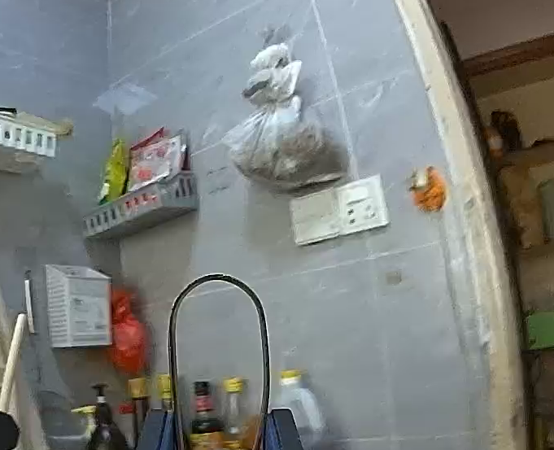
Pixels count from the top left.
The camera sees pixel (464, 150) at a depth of 77.1 cm.
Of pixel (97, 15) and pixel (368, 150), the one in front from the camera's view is pixel (368, 150).
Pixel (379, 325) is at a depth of 79.0 cm.
